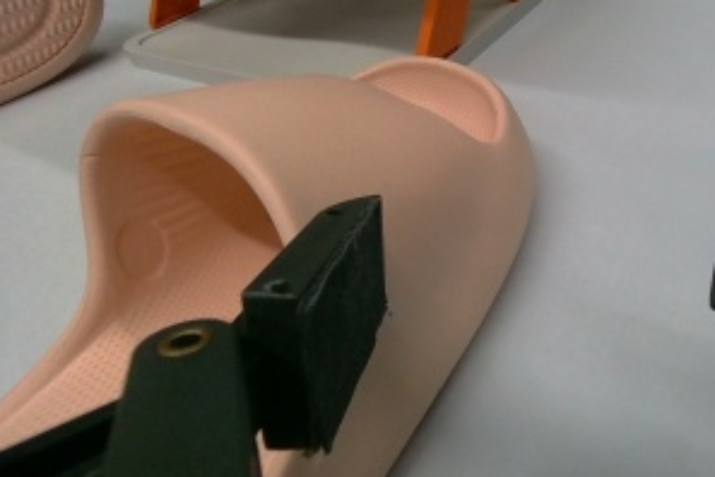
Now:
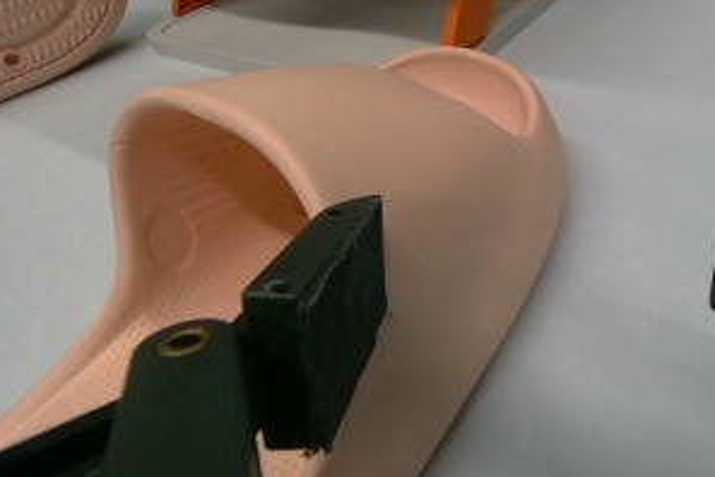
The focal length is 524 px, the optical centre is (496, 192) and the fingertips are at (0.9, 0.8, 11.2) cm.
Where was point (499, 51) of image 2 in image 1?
[473, 60]
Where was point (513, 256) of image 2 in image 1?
[480, 259]
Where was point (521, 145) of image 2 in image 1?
[489, 151]
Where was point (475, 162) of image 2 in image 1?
[440, 169]
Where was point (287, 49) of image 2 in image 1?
[264, 60]
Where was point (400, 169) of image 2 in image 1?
[370, 177]
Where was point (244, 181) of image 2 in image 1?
[214, 192]
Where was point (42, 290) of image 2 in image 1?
[13, 302]
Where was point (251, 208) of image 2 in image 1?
[223, 217]
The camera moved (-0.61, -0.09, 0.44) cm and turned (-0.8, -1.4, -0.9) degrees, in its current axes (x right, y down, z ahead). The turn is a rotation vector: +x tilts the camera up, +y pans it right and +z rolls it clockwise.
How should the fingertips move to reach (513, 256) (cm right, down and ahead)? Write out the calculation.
In image 1: (480, 259)
Lens distortion: small
Corrected for the turn = (480, 259) rotated by (0.8, 1.4, 0.9) degrees = (492, 251)
Shift in x = 492 - 513 = -21 px
Pixels from centre = 492 - 496 = -4 px
Depth = (focal length · move right - pixels from centre · move ahead) / shift = (524 · (-0.61) - (-4) · 0.44) / (-21) = (-319.64 - (-1.76)) / (-21) = -317.88 / (-21) = 15.1 cm
Right of the camera = (x - centre x) · depth / focal length = (513 - 496) · 15.1 / 524 = 0.5 cm
Down from the camera = (y - centre y) · depth / focal length = (256 - 192) · 15.1 / 524 = 1.8 cm
From the fingertips = (right, down, depth) - fingertips = (0.5, 1.8, 15.1) - (0.9, 0.8, 11.2) = (-0.4, 1.0, 3.9) cm
Is that point where the fingertips would close? no
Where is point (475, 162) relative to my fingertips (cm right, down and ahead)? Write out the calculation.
In image 1: (440, 169)
Lens distortion: small
Corrected for the turn = (440, 169) rotated by (0.8, 1.4, 0.9) degrees = (453, 161)
Shift in x = 453 - 475 = -22 px
Pixels from centre = 453 - 496 = -43 px
Depth = (focal length · move right - pixels from centre · move ahead) / shift = (524 · (-0.61) - (-43) · 0.44) / (-22) = (-319.64 - (-18.92)) / (-22) = -300.72 / (-22) = 13.7 cm
Right of the camera = (x - centre x) · depth / focal length = (475 - 496) · 13.7 / 524 = -0.5 cm
Down from the camera = (y - centre y) · depth / focal length = (162 - 192) · 13.7 / 524 = -0.8 cm
From the fingertips = (right, down, depth) - fingertips = (-0.5, -0.8, 13.7) - (0.9, 0.8, 11.2) = (-1.4, -1.6, 2.5) cm
Is that point where the fingertips would close? no
